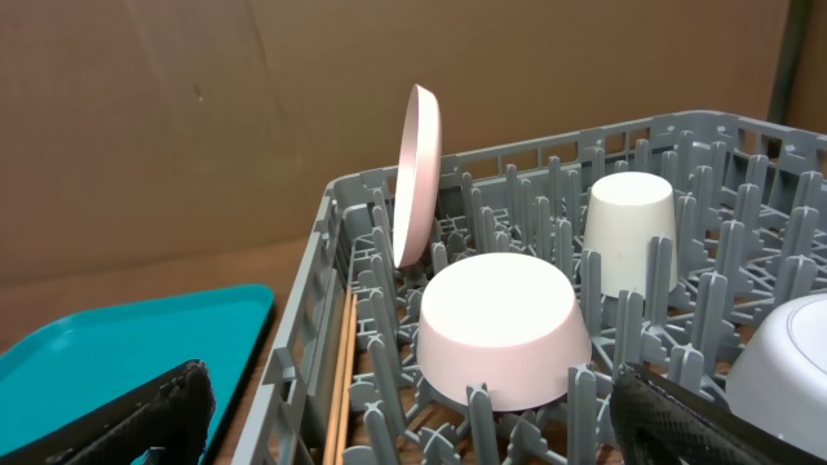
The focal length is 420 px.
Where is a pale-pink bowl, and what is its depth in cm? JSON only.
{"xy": [420, 153], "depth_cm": 34.1}
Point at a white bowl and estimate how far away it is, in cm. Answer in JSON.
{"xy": [504, 336], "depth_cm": 23.9}
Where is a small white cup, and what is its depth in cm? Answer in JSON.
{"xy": [629, 217], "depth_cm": 31.1}
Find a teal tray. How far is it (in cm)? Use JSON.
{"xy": [107, 348], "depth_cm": 46.4}
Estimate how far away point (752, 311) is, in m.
0.322
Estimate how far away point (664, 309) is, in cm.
32.2
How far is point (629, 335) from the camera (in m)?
0.273
